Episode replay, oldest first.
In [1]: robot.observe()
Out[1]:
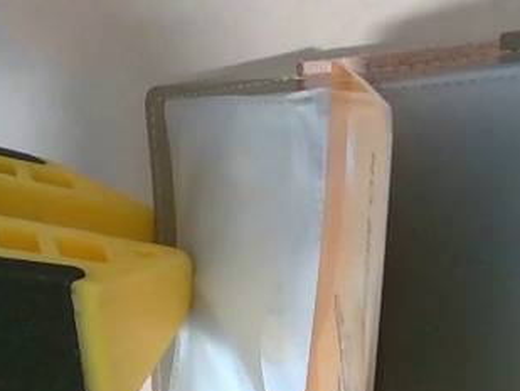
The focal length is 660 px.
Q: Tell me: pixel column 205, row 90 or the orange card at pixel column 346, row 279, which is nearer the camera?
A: The orange card at pixel column 346, row 279
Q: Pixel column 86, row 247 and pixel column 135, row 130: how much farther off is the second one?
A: ~44mm
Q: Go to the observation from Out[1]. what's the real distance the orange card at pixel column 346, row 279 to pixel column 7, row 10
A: ~185mm
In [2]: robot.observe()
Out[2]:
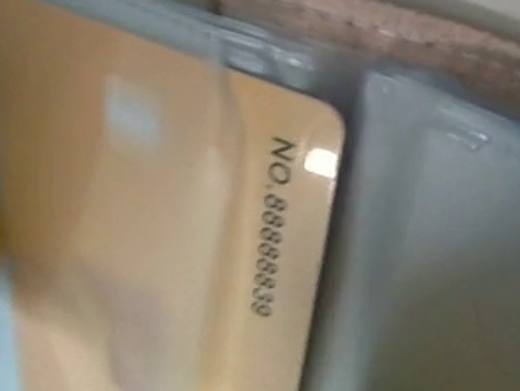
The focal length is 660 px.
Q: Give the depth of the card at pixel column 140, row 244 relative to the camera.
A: ~97mm
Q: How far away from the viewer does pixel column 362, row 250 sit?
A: ~80mm
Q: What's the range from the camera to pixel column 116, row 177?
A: ~94mm
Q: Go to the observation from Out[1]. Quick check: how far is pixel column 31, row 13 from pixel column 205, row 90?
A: ~102mm
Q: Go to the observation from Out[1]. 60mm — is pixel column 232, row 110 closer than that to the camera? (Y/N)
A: N
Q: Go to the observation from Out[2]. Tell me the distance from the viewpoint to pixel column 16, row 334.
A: ~123mm
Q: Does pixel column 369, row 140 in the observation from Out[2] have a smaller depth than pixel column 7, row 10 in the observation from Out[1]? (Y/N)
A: Y
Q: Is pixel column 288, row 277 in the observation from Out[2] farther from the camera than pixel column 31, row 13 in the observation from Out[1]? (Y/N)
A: N
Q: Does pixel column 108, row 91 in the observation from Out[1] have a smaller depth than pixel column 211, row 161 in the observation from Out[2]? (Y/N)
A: N
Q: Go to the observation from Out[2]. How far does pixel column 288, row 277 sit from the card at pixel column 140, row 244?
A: ~24mm
